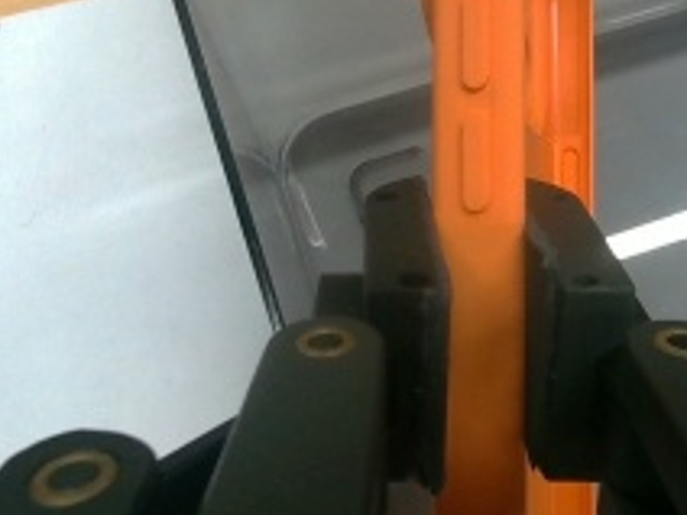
**Is the spot at pixel (x=76, y=238) more remote from the camera than the orange phone case near (x=503, y=157)? Return a boolean.**
true

**Is the spot at pixel (x=69, y=425) more remote from the camera than the spot at pixel (x=179, y=37)? Return a boolean.**
false

**Is the spot at pixel (x=43, y=468) more remote from the camera than the spot at pixel (x=183, y=195)? Return a boolean.**
false

**Is the spot at pixel (x=192, y=82) more remote from the camera than the spot at pixel (x=293, y=429)? Return a boolean.**
true

